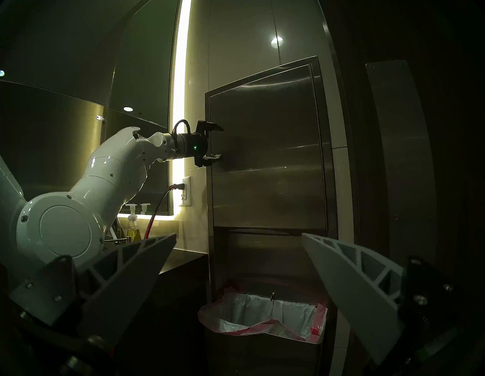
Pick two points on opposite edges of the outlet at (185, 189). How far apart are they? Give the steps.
Physical size ≈ 11.7 cm
Edge pixels: (185, 177), (185, 206)
Apparent size = 206 − 177 = 29 px
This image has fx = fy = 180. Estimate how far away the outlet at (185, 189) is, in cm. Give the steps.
Depth = focal length × physical size / apparent size = 180 × 11.7 / 29 = 72.6 cm
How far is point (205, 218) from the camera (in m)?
0.686
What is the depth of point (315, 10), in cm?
51.2
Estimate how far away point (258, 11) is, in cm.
61.8
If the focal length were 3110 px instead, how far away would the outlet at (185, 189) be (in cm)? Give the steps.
Depth = focal length × physical size / apparent size = 3110 × 11.7 / 29 = 1254.7 cm
